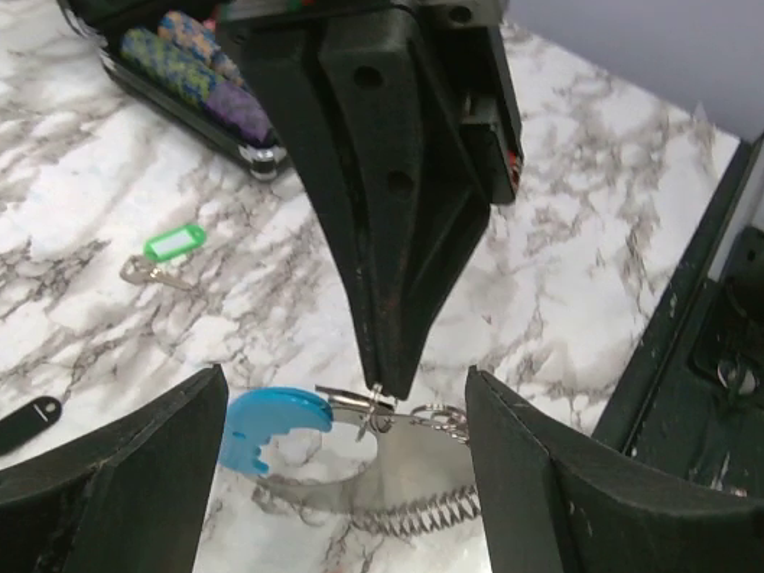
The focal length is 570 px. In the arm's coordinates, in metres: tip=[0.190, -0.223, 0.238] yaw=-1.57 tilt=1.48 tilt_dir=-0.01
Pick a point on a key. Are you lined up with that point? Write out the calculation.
Key: pixel (139, 270)
Going straight down, the gripper lands at: (304, 560)
Offset right in the image ≈ -0.138 m
Offset up in the image ≈ 0.197 m
Image right, in the arm's axes = (cos(yaw), sin(yaw)) = (cos(-1.57), sin(-1.57)) = (0.001, -1.000)
Image up, in the arm's axes = (-sin(yaw), cos(yaw)) = (1.000, 0.001)
Move = offset right · image right + offset up · image up = -0.138 · (0.001, -1.000) + 0.197 · (1.000, 0.001) = (0.197, 0.138) m
Goal = tip + move = (0.190, -0.223) + (0.197, 0.138) = (0.387, -0.085) m
Length of the move = √(0.197² + 0.138²) = 0.241 m
Lined up (within 0.02 m)? 0.241 ≥ 0.02, so no
